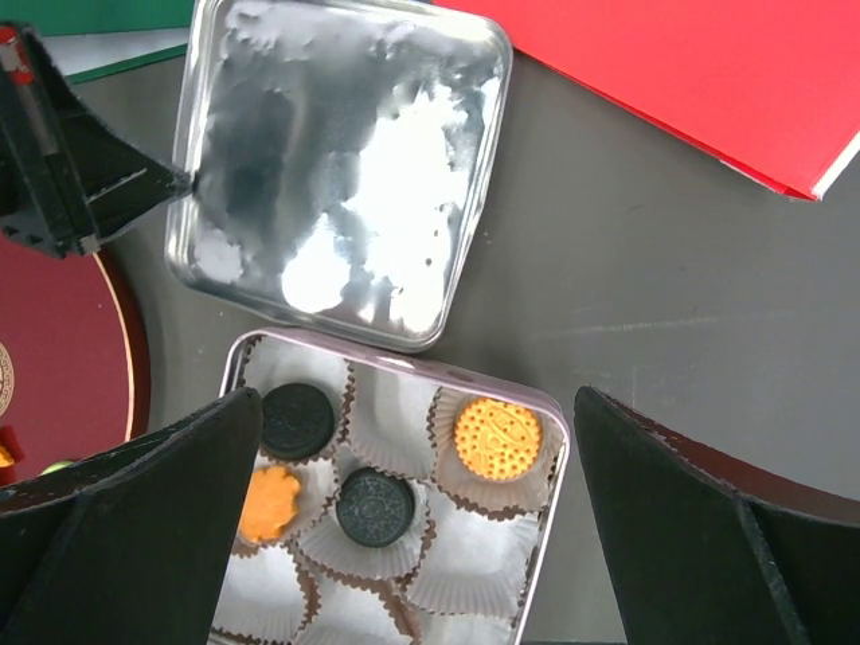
Question: The gold emblem — how far ahead of the fingertips along the approach axis?
[a] 22.0in [b] 10.6in [c] 5.1in
Answer: c

Question: In this wrist-cam shot, is the lid located at column 339, row 124 right of the fingers?
[a] No [b] Yes
Answer: a

Question: would 4.5in of forward travel leave the gripper short of the orange round located at column 497, row 433
[a] Yes [b] No
Answer: b

Question: Along the approach direction, how far must the gripper still advance to reach the lid located at column 339, row 124?
[a] 5.3in [b] 8.3in
Answer: b

Question: How much left-right adjustment before the fingers are lined up with the gold emblem?
[a] right by 11.5in [b] left by 11.5in
Answer: b

Question: The orange round located at column 497, row 433 sideways from the fingers: how far?
[a] right by 1.6in [b] left by 1.6in
Answer: a

